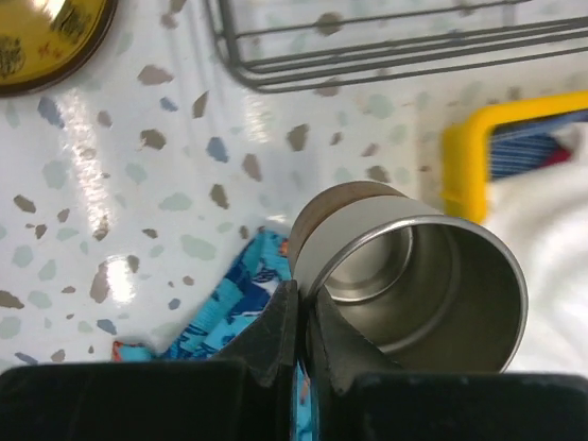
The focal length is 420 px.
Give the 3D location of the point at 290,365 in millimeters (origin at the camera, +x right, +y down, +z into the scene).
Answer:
(-1, 27, 76)

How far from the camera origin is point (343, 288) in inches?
7.33

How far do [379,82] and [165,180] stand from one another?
167mm

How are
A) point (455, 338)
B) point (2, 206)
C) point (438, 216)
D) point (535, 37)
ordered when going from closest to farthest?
point (438, 216)
point (455, 338)
point (2, 206)
point (535, 37)

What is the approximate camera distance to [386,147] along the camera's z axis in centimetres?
31.7

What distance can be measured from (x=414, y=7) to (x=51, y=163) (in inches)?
10.48

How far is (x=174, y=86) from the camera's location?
275 mm

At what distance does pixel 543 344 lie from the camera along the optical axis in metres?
0.273

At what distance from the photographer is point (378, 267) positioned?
185 mm

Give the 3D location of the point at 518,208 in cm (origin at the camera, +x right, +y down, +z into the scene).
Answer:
(16.1, -0.8, 29.4)

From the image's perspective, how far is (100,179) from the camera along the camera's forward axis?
0.278 metres

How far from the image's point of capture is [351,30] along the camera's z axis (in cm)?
29.2

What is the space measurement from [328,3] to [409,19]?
6.0 cm

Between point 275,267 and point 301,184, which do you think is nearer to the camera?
point 275,267

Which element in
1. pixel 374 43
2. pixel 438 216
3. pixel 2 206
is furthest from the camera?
pixel 374 43

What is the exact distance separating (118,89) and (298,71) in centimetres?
11.7

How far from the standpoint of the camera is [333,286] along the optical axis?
0.186 meters

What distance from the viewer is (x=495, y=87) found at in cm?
32.5

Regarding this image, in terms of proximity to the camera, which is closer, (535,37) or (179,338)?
(179,338)

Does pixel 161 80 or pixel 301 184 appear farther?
pixel 301 184

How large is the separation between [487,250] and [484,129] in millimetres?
155

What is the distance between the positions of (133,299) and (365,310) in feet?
0.622

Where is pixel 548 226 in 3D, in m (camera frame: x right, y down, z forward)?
(0.171, 0.004, 0.273)
